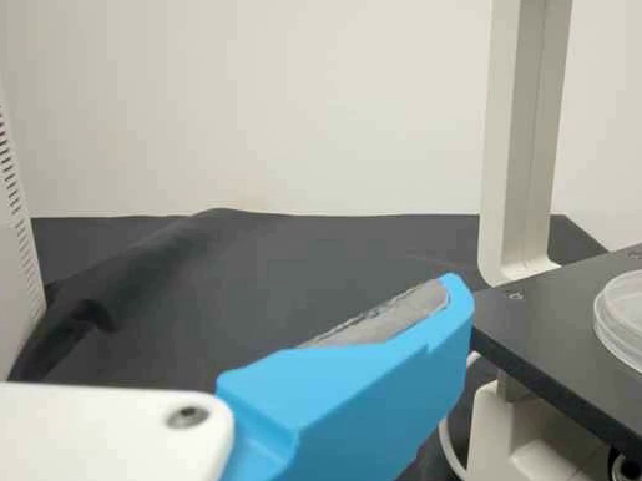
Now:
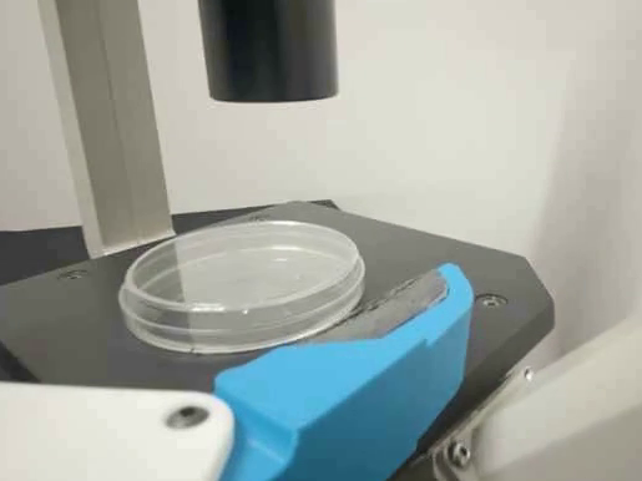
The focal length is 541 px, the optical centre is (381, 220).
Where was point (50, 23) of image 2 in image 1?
[504, 65]
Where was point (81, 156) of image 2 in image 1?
[501, 180]
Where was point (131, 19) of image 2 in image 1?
[560, 63]
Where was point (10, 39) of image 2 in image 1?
[327, 45]
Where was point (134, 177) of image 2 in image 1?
[532, 202]
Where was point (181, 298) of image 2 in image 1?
out of view
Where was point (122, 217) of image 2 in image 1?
[518, 236]
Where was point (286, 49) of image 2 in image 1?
out of view
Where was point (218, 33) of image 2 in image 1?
out of view
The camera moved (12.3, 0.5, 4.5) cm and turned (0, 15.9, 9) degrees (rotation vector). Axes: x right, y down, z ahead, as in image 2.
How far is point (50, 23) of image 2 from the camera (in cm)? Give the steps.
In image 1: (504, 65)
Lens distortion: small
With the camera's turn undone = (504, 65) rotated by (0, -15.9, -9) degrees = (327, 62)
Parallax in x = 327 - 50 = 277 px
Pixels from centre = 327 - 381 = -54 px
Depth = (focal length * move right - pixels from centre * move ahead) / parallax = (541 * 12.3 - (-54) * 4.5) / 277 = (6654.3 - (-243)) / 277 = 6897.3 / 277 = 24.9 cm
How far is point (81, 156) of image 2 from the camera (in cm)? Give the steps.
In image 1: (501, 180)
Lens distortion: small
With the camera's turn undone = (501, 180) rotated by (0, -15.9, -9) degrees = (342, 175)
Parallax in x = 342 - 81 = 261 px
Pixels from centre = 342 - 381 = -39 px
Depth = (focal length * move right - pixels from centre * move ahead) / parallax = (541 * 12.3 - (-39) * 4.5) / 261 = (6654.3 - (-175.5)) / 261 = 6829.8 / 261 = 26.2 cm
